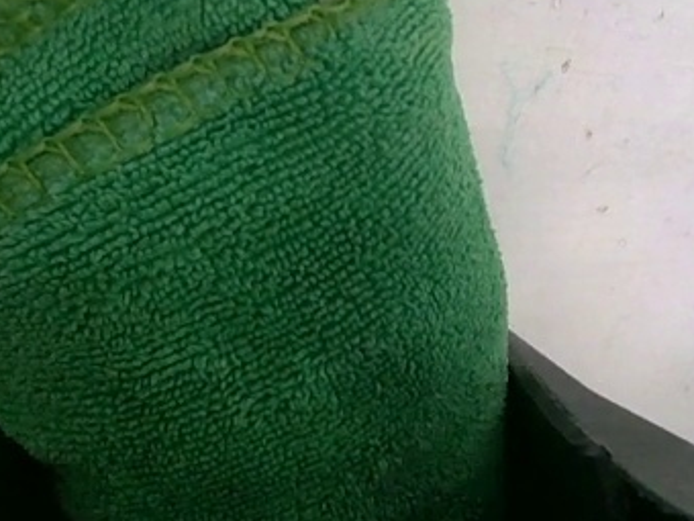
Which sits in front relative to the camera, the surface at 286,417 or the surface at 625,393? the surface at 286,417
Estimate depth: the surface at 223,276. Report lengths in millimetres. 78 mm
Tell me: the surface at 274,487 or the surface at 129,41, which is nearer the camera? the surface at 129,41
Say the depth of the surface at 564,285. Report lengths in millimetres. 208 mm
Estimate the camera's range to the surface at 562,186. Report lengths in millimetres. 191 mm
